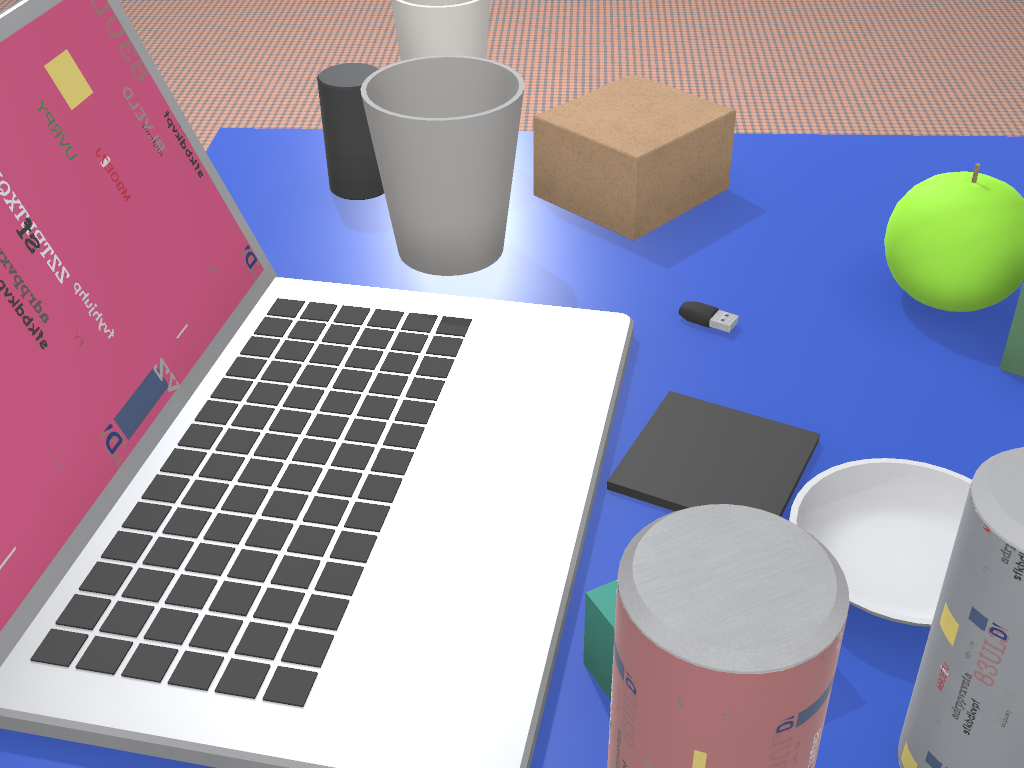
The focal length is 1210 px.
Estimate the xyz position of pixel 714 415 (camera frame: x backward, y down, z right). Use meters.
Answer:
(-0.596, 0.015, 0.099)

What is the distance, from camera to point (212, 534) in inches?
20.54

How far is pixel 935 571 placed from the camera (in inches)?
20.09

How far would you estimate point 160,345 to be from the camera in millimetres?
589

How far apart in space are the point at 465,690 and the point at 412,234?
12.65 inches

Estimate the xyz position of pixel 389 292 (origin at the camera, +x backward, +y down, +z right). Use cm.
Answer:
(-67.8, -5.1, -6.8)

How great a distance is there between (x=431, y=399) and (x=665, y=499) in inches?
5.03

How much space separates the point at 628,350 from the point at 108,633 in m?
0.297

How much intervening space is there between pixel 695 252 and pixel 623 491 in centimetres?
22.6

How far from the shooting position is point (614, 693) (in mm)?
374

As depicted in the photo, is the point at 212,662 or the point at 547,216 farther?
the point at 547,216

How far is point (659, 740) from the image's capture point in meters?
0.354

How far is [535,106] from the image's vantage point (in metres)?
2.952

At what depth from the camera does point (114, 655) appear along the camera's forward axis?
46.8 cm

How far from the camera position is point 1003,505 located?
0.352 m

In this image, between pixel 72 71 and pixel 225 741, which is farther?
pixel 72 71

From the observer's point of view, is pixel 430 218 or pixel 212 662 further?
pixel 430 218
